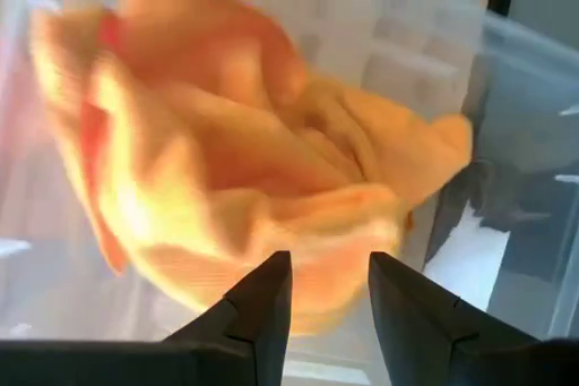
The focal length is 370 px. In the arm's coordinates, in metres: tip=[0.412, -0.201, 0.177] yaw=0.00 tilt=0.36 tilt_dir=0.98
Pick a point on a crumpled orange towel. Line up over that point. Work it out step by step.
Crumpled orange towel: at (242, 170)
Spot straight below the gripper: (308, 250)
Offset right in the image ≈ -0.025 m
Offset up in the image ≈ 0.032 m
Image right, in the arm's axes = (cos(yaw), sin(yaw)) = (cos(0.00), sin(0.00)) = (1.000, 0.000)
Image up, in the arm's axes = (-sin(yaw), cos(yaw)) = (0.000, 1.000)
Move = offset right * image right + offset up * image up = -0.025 * (1.000, 0.000) + 0.032 * (0.000, 1.000) = (-0.025, 0.032) m
New position = tip + move = (0.412, -0.201) + (-0.025, 0.032) = (0.387, -0.169) m
Distance to move = sqrt((-0.025)^2 + 0.032^2) = 0.041 m
Lined up already (within 0.02 m)? 0.041 >= 0.02, so no
